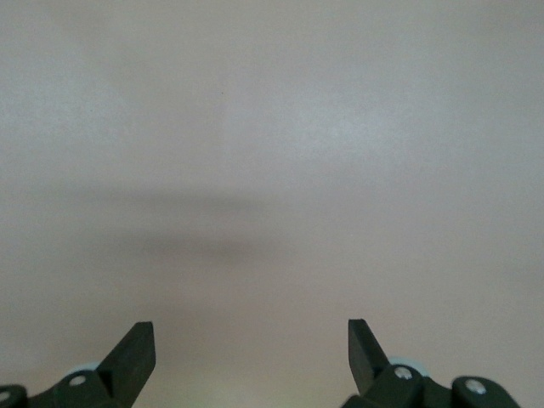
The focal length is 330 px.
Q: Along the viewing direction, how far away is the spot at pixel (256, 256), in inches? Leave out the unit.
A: 24.7
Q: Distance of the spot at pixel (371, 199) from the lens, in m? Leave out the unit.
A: 0.604
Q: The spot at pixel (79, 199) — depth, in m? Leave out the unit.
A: 0.623
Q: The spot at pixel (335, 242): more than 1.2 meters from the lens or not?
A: nope
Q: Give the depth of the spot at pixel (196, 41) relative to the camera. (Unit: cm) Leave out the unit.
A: 57.5
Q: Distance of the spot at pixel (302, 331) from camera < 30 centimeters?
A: nope
